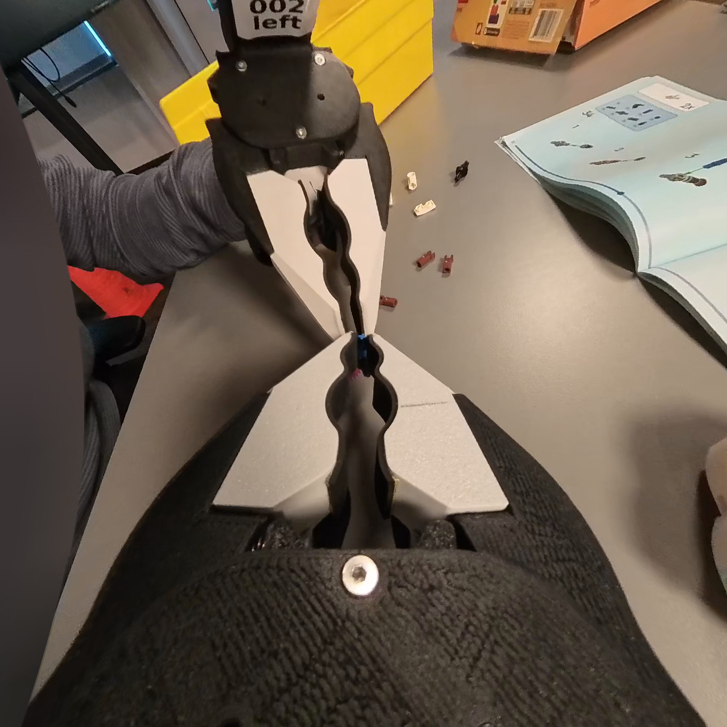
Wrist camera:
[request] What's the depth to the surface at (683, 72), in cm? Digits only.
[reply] 24.4
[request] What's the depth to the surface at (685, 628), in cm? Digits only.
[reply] 9.8
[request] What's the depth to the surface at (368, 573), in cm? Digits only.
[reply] 5.2
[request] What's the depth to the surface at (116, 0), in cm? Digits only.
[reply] 97.7
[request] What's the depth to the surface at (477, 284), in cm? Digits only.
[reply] 20.0
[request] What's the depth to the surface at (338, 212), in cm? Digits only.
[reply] 16.2
